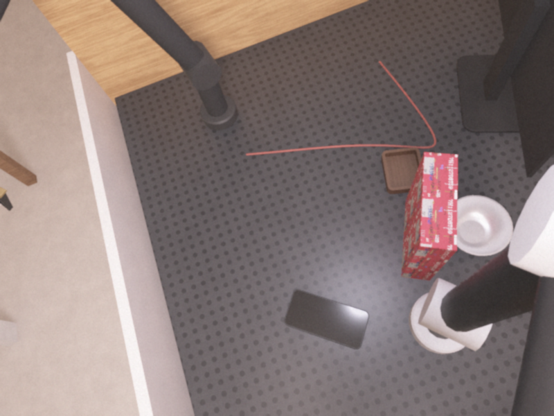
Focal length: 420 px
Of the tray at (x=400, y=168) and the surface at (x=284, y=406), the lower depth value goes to the surface at (x=284, y=406).
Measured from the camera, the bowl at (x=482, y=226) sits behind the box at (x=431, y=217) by 7.6 inches.
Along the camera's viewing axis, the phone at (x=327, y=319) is 33.4 inches out.
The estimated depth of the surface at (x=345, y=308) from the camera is 33.5 inches.
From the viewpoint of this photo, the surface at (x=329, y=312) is 33.5 inches away.
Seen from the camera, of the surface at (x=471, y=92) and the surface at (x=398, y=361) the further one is the surface at (x=471, y=92).
